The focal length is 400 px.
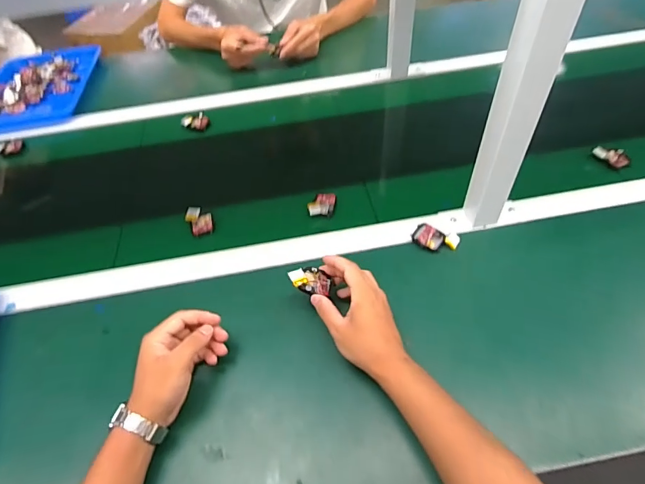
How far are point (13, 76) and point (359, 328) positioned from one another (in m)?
0.984

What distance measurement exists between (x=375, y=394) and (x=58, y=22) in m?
2.412

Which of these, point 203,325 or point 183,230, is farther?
point 183,230

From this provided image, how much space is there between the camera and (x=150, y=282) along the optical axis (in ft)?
1.926

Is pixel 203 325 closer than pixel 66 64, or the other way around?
pixel 203 325

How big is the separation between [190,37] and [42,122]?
0.387 metres

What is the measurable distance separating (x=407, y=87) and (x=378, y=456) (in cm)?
73.0

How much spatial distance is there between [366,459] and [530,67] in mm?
433

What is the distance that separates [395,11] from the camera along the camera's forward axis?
72.8 centimetres

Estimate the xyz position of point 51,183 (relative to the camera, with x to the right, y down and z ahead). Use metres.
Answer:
(-0.861, -0.189, 1.257)

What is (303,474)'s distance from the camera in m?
0.435

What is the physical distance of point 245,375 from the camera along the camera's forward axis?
499 millimetres

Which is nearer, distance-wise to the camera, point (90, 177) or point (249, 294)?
point (249, 294)

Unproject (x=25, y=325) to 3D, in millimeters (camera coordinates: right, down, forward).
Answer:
(-389, 107, 536)

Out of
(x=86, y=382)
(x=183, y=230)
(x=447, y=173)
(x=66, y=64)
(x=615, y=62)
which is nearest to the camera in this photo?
(x=86, y=382)

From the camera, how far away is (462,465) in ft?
1.218

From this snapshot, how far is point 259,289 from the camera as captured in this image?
0.545m

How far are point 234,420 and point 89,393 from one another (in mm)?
188

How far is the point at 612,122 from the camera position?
1.545 m

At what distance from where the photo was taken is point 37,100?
0.869 m

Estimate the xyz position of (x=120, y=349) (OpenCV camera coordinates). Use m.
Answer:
(-0.264, 0.138, 0.539)

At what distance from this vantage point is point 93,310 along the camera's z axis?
557mm

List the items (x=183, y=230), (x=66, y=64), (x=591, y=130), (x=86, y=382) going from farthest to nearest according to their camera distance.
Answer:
(x=591, y=130) → (x=66, y=64) → (x=183, y=230) → (x=86, y=382)
